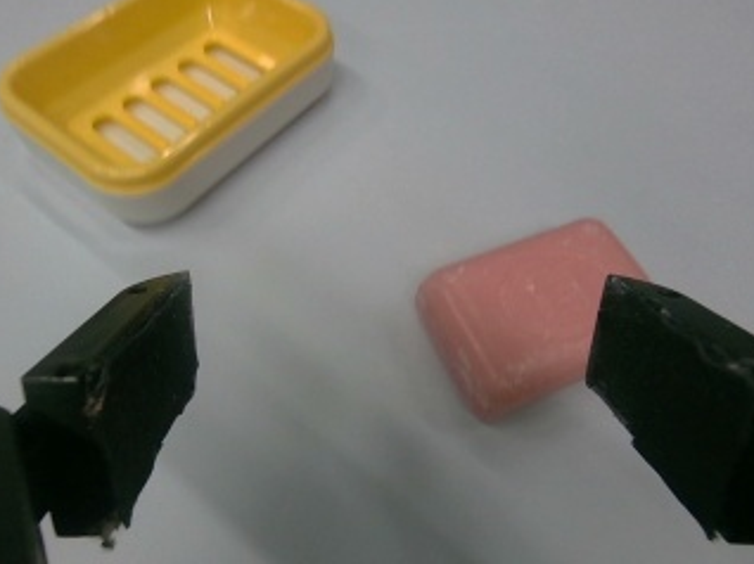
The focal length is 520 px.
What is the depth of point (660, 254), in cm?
22.1
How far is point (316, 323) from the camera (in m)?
0.199
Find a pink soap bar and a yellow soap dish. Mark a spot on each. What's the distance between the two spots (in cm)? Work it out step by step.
Pink soap bar: pixel (510, 302), depth ≈ 17.3 cm
Yellow soap dish: pixel (171, 81), depth ≈ 24.3 cm
Difference across the image ≈ 17.0 cm
Depth difference = 24.3 - 17.3 = 7.0 cm
Straight-line distance = √(difference across the image² + depth difference²) = √(17.0² + 7.0²) = 18.4 cm
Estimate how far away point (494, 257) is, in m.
0.185
